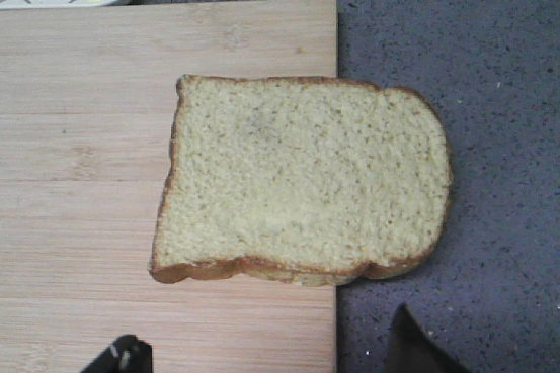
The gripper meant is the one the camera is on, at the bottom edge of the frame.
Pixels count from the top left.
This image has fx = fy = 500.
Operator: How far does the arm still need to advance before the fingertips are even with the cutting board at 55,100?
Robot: 0.212 m.
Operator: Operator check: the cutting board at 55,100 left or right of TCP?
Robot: Left.
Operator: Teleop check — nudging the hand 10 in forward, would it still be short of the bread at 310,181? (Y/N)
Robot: N.
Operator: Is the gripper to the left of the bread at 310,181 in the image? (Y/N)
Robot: Y.
